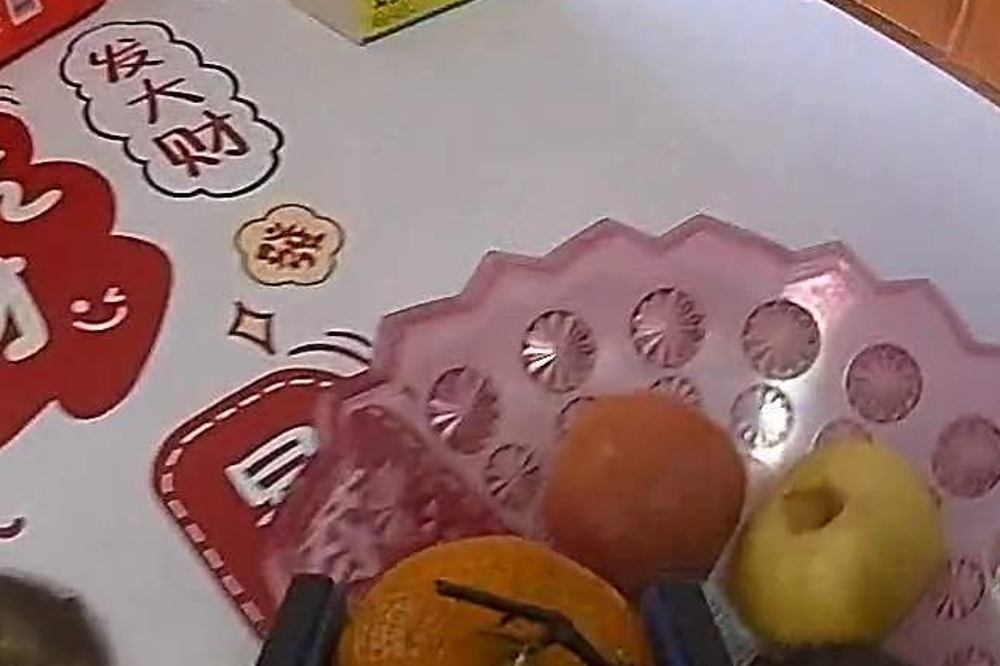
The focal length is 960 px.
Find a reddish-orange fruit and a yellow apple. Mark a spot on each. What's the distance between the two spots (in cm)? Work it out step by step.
Reddish-orange fruit: at (642, 487), depth ≈ 28.6 cm
Yellow apple: at (840, 545), depth ≈ 26.7 cm
Offset across the image ≈ 6.0 cm
Depth offset = 28.6 − 26.7 = 1.9 cm
Straight-line distance = √(offset across the image² + depth offset²) = √(6.0² + 1.9²) = 6.3 cm
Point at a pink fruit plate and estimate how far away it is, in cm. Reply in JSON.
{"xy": [798, 304], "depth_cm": 34.1}
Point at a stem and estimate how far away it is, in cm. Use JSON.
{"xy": [570, 637], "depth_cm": 9.6}
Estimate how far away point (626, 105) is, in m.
0.51
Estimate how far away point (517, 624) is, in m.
0.10
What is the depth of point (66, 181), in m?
0.47
